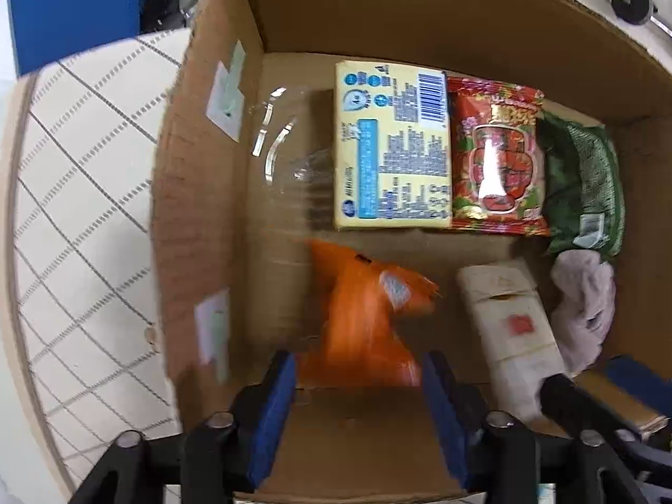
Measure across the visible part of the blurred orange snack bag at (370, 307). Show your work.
Real span: about 6.7 cm
Endpoints: (364, 387), (374, 260)
Apparent span = sqrt((374 - 364)^2 + (387 - 260)^2) = 127 px
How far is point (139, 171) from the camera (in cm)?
19.2
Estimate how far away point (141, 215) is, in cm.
19.7
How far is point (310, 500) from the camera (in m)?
0.116
